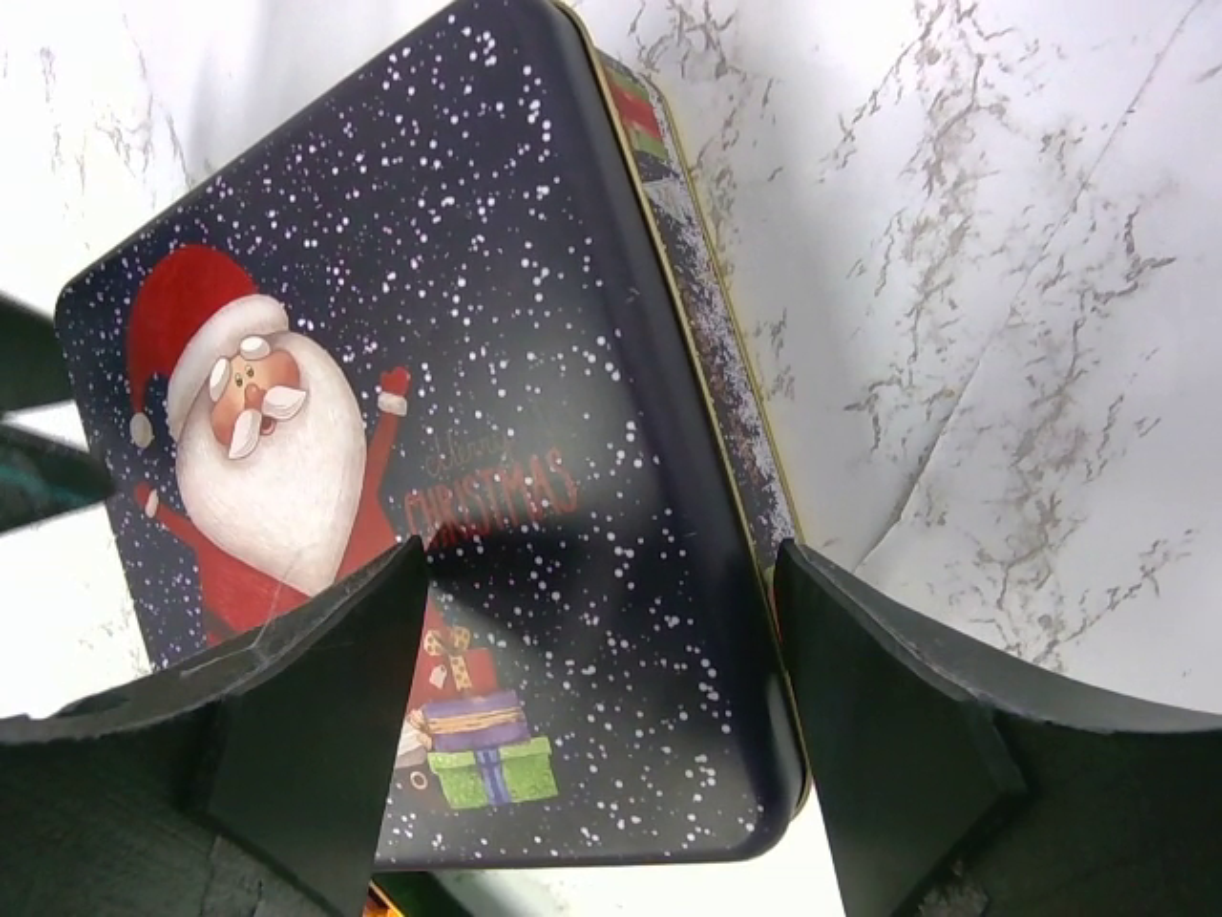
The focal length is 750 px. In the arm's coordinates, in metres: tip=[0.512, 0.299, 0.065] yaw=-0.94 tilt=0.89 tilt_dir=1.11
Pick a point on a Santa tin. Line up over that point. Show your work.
Santa tin: pixel (440, 319)
Spot straight below the gripper: (597, 564)
Offset right in the image ≈ -0.027 m
Offset up in the image ≈ 0.048 m
Image right, in the arm's axes = (cos(yaw), sin(yaw)) = (cos(-0.94), sin(-0.94)) = (0.590, -0.808)
Image up, in the arm's axes = (-sin(yaw), cos(yaw)) = (0.808, 0.590)
Move = offset right * image right + offset up * image up = -0.027 * (0.590, -0.808) + 0.048 * (0.808, 0.590) = (0.023, 0.050) m
New position = tip + move = (0.512, 0.299) + (0.023, 0.050) = (0.535, 0.349) m
Distance to move = sqrt(0.023^2 + 0.050^2) = 0.055 m
Lined up to begin with (within 0.02 m)? 0.055 >= 0.02, so no
